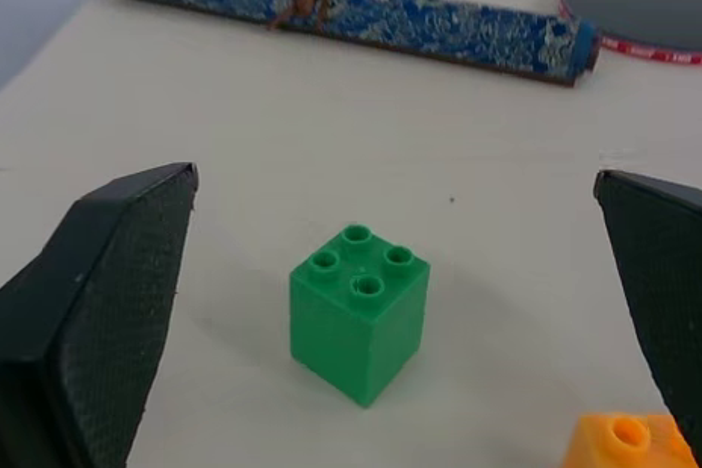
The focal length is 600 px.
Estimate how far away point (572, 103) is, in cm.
33.7
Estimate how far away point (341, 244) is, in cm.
18.4
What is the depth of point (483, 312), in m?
0.201
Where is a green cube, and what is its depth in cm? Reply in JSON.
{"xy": [359, 293], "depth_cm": 16.4}
